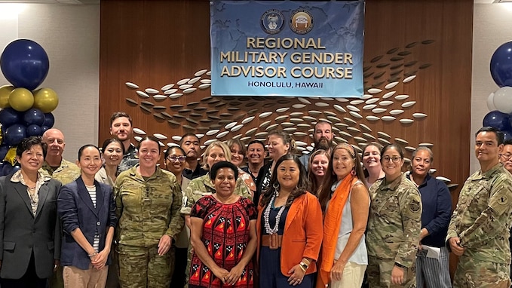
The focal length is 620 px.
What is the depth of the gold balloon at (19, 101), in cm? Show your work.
Opposite edges: (8, 99), (34, 99)
Real size ~ 23.3 cm
Size in the image = 34 - 8 = 26 px
Distance = focal length * real size / size in the image = 620 * 23.3 / 26 = 555.6 cm
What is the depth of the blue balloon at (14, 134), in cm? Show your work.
Opposite edges: (3, 135), (26, 134)
Real size ~ 20.7 cm
Size in the image = sqrt((26 - 3)**2 + (135 - 134)**2) = 23 px
Distance = focal length * real size / size in the image = 620 * 20.7 / 23 = 558.0 cm
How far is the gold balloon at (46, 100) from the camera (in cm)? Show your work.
Opposite edges: (34, 100), (59, 100)
Real size ~ 22.5 cm
Size in the image = 59 - 34 = 25 px
Distance = focal length * real size / size in the image = 620 * 22.5 / 25 = 558.0 cm
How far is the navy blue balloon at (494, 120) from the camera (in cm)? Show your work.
Opposite edges: (482, 120), (509, 126)
Real size ~ 25.4 cm
Size in the image = sqrt((509 - 482)**2 + (126 - 120)**2) = 28 px
Distance = focal length * real size / size in the image = 620 * 25.4 / 28 = 562.4 cm
